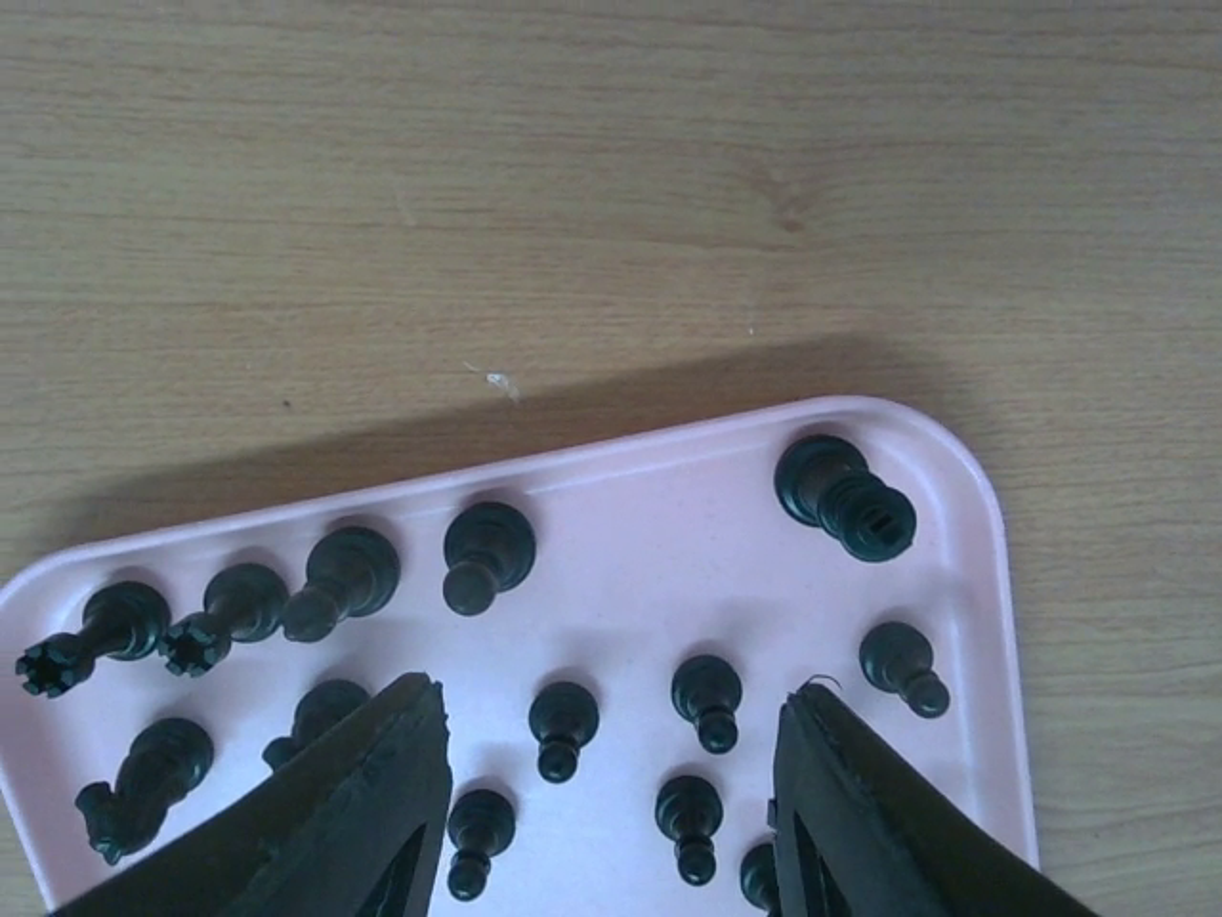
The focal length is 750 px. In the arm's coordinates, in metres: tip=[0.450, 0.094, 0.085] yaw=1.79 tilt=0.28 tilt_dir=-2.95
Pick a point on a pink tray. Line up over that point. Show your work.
Pink tray: pixel (673, 554)
Going straight down, the gripper lands at: (620, 559)
Offset right in the picture ≈ 0.012 m
Offset up in the picture ≈ 0.002 m
Picture right, in the arm's axes = (cos(yaw), sin(yaw)) = (cos(1.79), sin(1.79)) = (-0.217, 0.976)
Picture up, in the arm's axes = (-sin(yaw), cos(yaw)) = (-0.976, -0.217)
Move = offset right * picture right + offset up * picture up = 0.012 * (-0.217, 0.976) + 0.002 * (-0.976, -0.217) = (-0.005, 0.011) m
New position = tip + move = (0.450, 0.094) + (-0.005, 0.011) = (0.445, 0.105) m
Distance to move = sqrt((-0.005)^2 + 0.011^2) = 0.012 m
Lined up before the move (within 0.02 m)? 0.012 < 0.02, so yes
